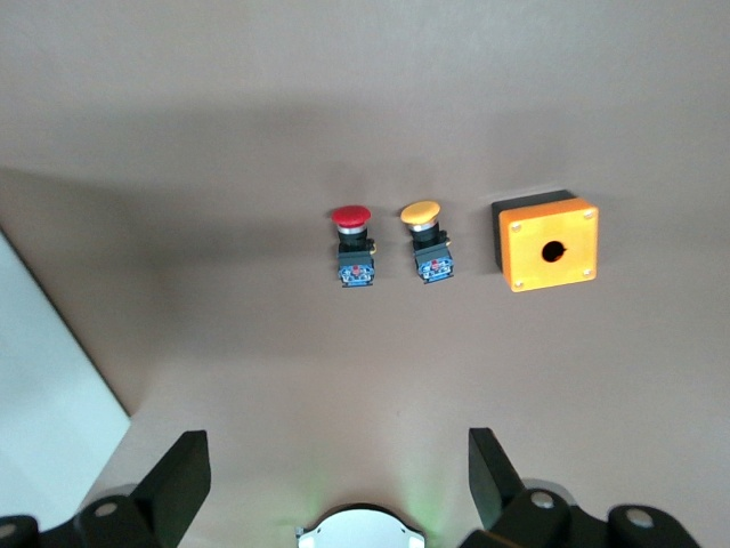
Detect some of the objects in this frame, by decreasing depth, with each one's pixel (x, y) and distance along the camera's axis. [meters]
1. white panel: [61, 422], 0.458 m
2. red push button: [355, 216], 0.421 m
3. yellow push button: [418, 212], 0.417 m
4. yellow push button: [552, 243], 0.402 m

